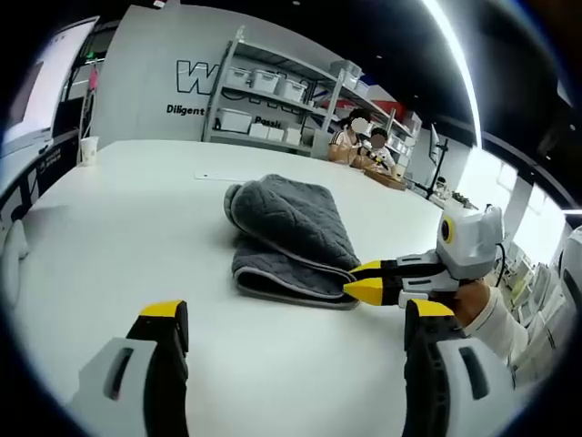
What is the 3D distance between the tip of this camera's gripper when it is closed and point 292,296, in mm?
83

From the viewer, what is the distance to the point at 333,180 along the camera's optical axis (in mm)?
823

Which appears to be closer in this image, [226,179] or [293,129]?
[226,179]

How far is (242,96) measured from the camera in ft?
7.314

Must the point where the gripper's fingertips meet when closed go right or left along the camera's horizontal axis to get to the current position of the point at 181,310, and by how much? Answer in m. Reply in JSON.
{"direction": "left", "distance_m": 0.060}

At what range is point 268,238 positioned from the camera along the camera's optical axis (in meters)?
0.233

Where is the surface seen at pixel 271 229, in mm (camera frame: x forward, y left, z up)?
(230, 28, -13)

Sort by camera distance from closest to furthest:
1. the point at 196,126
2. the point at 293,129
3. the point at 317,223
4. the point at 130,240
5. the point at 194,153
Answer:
the point at 130,240 < the point at 317,223 < the point at 194,153 < the point at 196,126 < the point at 293,129

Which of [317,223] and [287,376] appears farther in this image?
[317,223]

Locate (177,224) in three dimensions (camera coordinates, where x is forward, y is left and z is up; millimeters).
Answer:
(255, 178, -8)

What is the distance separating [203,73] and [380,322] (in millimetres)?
2861

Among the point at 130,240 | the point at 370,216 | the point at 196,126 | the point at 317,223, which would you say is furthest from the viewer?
the point at 196,126

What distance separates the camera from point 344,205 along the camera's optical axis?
0.553 metres

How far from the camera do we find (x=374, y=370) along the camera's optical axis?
13.3cm

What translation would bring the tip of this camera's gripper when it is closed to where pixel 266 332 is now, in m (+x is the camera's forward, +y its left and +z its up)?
(0.031, 0.023, -0.055)

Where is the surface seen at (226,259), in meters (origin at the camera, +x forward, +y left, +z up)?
(0.227, 0.085, -0.051)

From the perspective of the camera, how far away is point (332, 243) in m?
0.237

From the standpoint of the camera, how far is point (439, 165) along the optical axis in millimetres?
1697

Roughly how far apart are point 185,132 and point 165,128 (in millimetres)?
297

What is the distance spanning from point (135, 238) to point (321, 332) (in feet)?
0.844

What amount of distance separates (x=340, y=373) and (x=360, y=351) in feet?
0.117

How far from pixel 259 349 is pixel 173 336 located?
10.1cm

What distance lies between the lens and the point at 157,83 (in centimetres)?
148.0

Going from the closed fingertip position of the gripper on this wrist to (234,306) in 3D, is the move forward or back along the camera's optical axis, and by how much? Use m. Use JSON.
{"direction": "forward", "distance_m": 0.046}

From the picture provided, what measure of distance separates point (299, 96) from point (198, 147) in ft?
5.978

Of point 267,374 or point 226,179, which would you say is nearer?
point 267,374

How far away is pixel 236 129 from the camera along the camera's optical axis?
2133 mm
